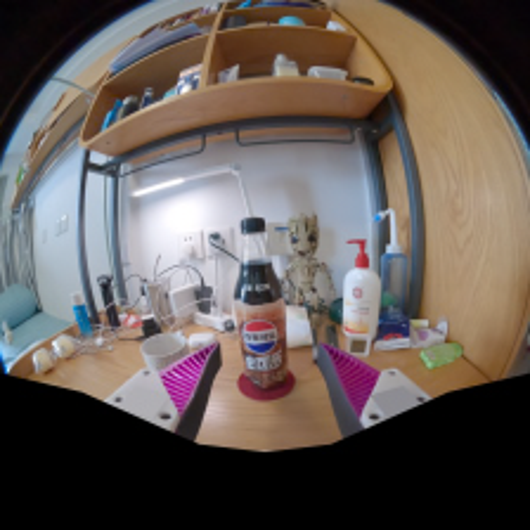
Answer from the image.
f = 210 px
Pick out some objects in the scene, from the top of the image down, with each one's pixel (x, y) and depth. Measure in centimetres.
- white desk lamp: [233, 169], 48.6 cm
- wooden groot figurine: [304, 237], 43.0 cm
- clear blue wash bottle: [393, 263], 45.0 cm
- white pump bottle: [360, 287], 35.5 cm
- white power strip: [181, 301], 50.5 cm
- pepsi bottle: [259, 306], 22.8 cm
- white power strip: [211, 320], 48.5 cm
- blue small box: [401, 327], 34.4 cm
- white mug: [162, 351], 31.2 cm
- dark red round coaster: [256, 393], 25.9 cm

